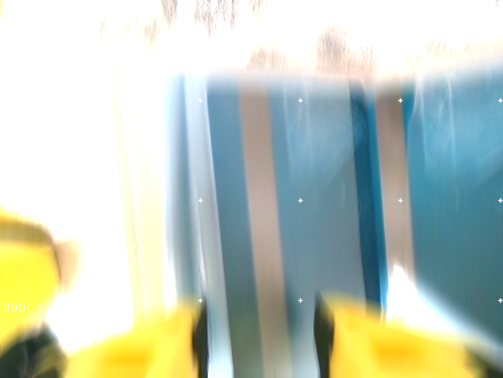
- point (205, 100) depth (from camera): 85 millimetres
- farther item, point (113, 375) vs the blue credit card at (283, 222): the blue credit card at (283, 222)
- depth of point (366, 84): 113 millimetres
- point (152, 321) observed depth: 79 millimetres
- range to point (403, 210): 106 millimetres
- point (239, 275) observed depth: 92 millimetres
